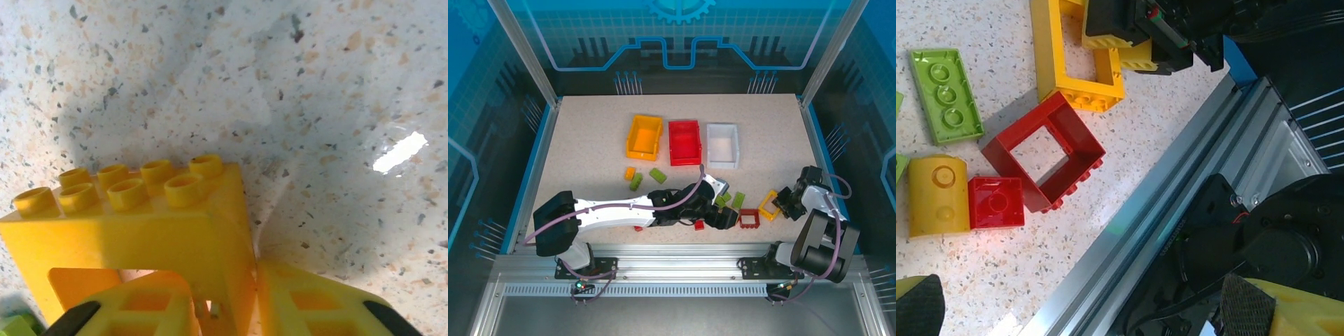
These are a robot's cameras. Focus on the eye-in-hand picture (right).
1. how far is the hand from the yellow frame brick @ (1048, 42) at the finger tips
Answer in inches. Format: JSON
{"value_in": 8.7}
